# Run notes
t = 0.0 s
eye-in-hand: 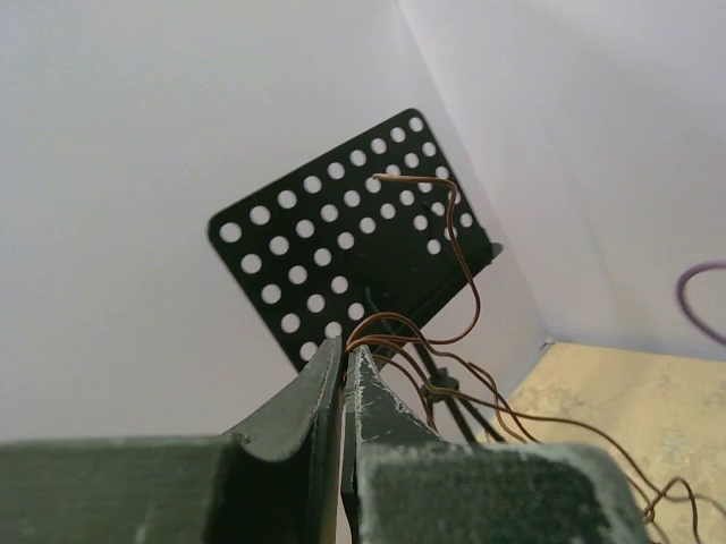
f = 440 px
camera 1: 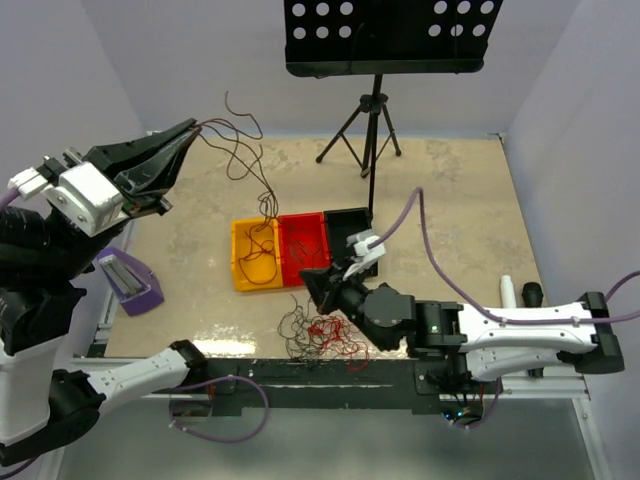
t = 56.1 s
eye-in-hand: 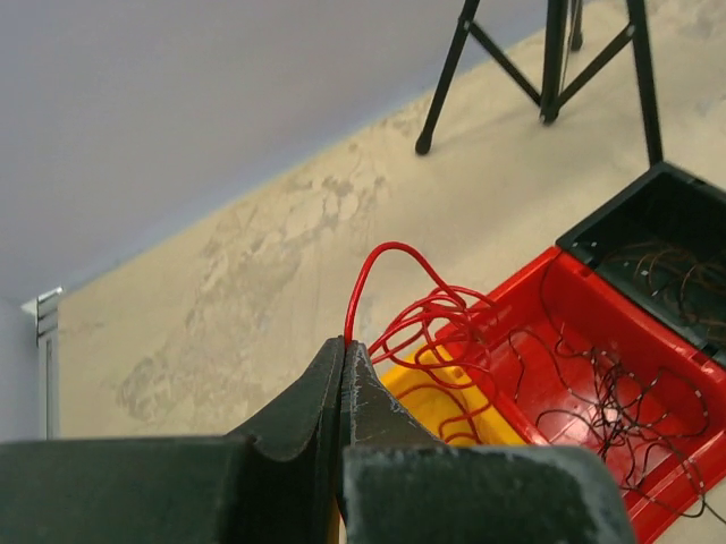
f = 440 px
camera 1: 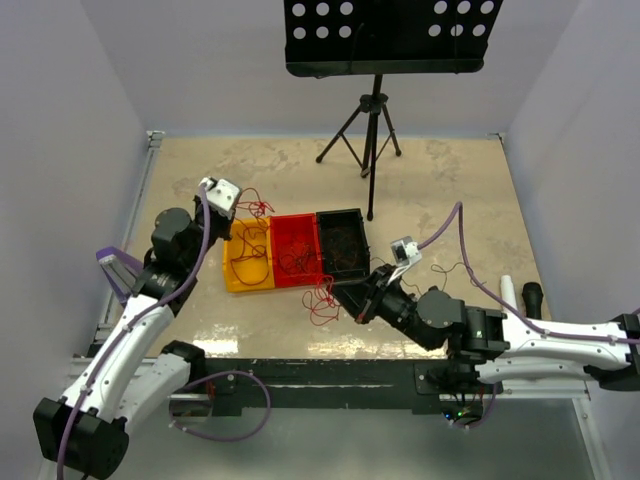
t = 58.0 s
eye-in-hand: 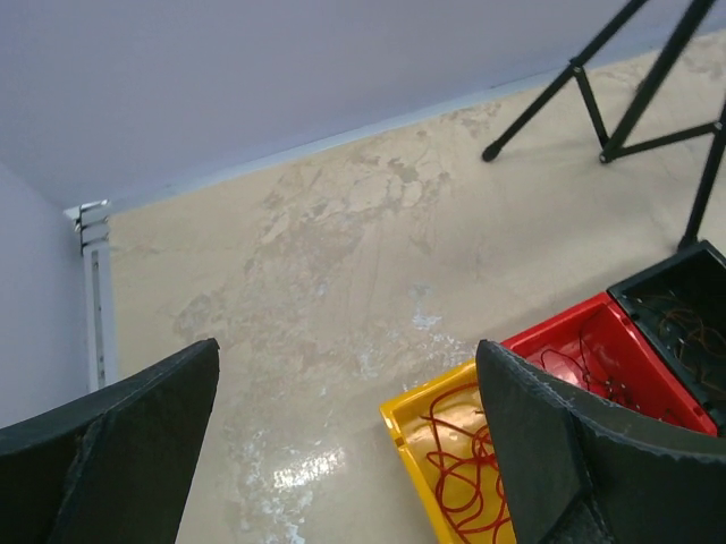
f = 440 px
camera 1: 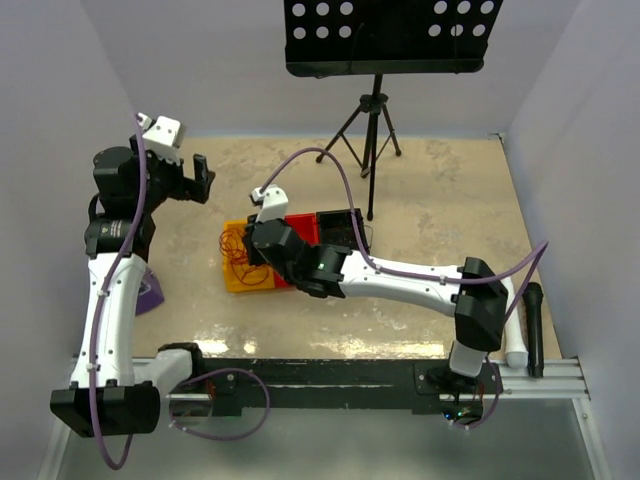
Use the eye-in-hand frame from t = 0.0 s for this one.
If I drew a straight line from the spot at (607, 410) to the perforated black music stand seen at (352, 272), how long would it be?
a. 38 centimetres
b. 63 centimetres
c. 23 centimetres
b.
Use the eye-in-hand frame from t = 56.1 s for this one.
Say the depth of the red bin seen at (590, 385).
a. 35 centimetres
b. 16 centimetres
a.
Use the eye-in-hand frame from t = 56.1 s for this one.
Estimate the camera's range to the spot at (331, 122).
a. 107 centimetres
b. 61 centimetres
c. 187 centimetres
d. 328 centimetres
b.
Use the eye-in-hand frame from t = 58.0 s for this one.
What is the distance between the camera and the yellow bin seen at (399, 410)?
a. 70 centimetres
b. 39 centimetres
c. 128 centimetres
b.
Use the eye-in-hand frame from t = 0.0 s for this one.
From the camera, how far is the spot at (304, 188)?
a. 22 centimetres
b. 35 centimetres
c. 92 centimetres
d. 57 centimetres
d.
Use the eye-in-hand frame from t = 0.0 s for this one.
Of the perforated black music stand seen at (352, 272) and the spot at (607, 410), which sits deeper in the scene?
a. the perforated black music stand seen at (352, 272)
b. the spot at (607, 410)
b.
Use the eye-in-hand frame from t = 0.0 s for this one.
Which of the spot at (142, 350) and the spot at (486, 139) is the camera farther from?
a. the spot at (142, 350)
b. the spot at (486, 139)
b.
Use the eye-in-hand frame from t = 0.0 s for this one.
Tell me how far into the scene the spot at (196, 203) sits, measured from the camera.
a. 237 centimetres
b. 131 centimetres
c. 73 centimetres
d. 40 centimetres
c.
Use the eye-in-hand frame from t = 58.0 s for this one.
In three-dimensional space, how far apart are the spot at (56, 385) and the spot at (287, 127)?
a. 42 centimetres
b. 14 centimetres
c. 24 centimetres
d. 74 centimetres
a.
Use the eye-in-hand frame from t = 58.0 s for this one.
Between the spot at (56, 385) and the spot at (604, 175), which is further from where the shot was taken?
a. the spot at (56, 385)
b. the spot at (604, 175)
b.
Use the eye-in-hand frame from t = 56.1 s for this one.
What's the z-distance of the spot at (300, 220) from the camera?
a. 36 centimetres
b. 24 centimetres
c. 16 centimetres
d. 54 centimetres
d.
